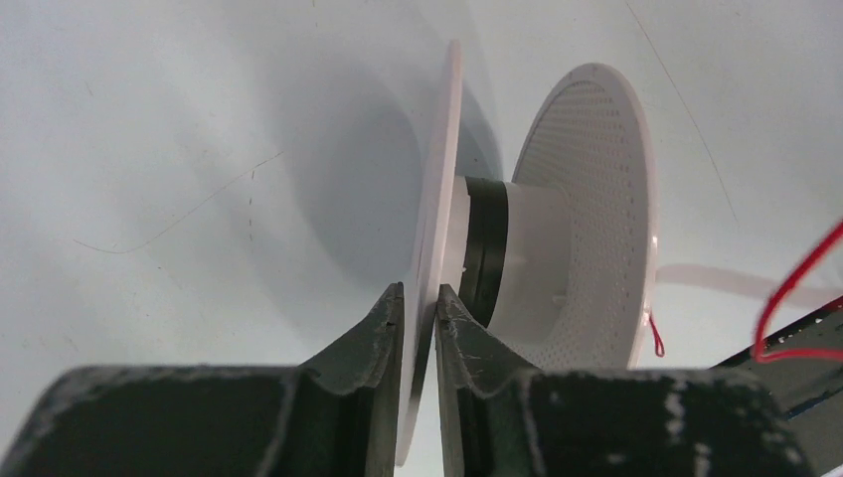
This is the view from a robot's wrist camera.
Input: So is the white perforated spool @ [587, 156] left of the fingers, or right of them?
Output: With the gripper as reference, the white perforated spool @ [587, 156] sits to the right.
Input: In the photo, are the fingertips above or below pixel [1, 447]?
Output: The fingertips appear above pixel [1, 447] in the photo.
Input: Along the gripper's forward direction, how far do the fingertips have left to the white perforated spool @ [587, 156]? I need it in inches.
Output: The approach depth from the fingertips to the white perforated spool @ [587, 156] is about 2.3 inches.
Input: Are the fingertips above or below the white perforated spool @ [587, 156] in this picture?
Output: In the picture, the fingertips are below the white perforated spool @ [587, 156].
